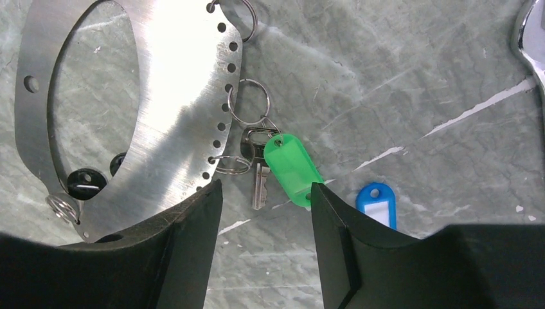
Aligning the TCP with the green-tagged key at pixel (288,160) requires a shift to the right.
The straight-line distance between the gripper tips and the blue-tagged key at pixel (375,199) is 0.064 metres.
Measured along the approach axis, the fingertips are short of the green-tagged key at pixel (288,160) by 0.011 metres.
